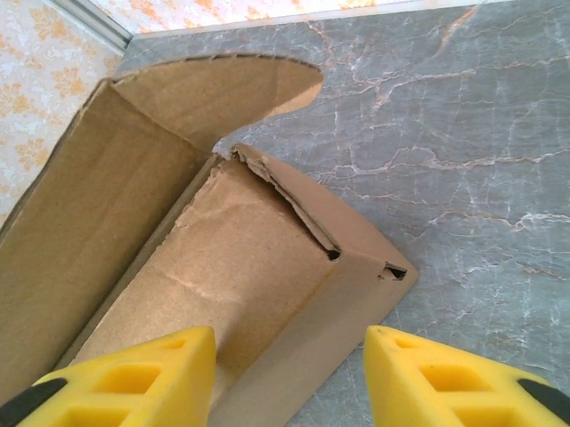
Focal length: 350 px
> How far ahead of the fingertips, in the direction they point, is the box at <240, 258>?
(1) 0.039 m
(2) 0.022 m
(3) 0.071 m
2
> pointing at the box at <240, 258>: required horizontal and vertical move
left: 0.015 m, up: 0.012 m
